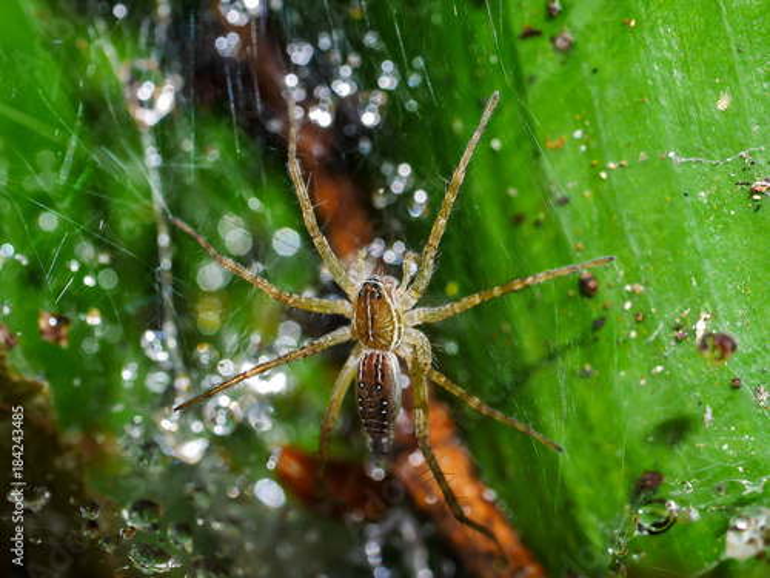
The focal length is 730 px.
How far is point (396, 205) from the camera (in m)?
0.064
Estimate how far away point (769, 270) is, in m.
0.046
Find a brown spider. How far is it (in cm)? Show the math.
Position in the image: (382, 327)
Opposite edges: (290, 102), (493, 540)
Size in pixels = √((493 − 290)² + (540 − 102)²) = 483 px
Real size ≈ 3.9 cm
Distance = focal length × real size ÷ size in pixels = 730 × 3.9 ÷ 483 = 5.9 cm
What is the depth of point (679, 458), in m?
0.051
